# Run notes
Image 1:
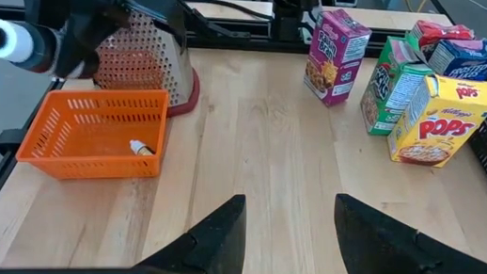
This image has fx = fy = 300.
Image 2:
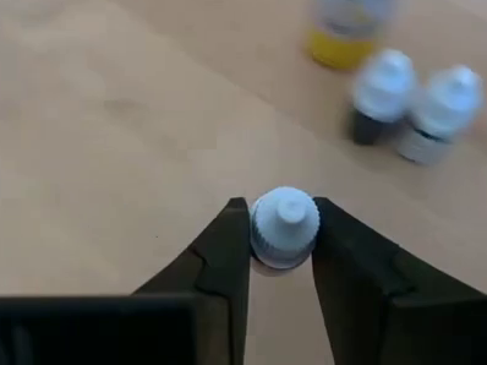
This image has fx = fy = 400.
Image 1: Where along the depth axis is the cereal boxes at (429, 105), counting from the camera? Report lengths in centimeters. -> 33.9
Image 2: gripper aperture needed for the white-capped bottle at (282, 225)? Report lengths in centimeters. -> 1.5
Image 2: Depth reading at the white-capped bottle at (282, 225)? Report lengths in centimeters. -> 8.4
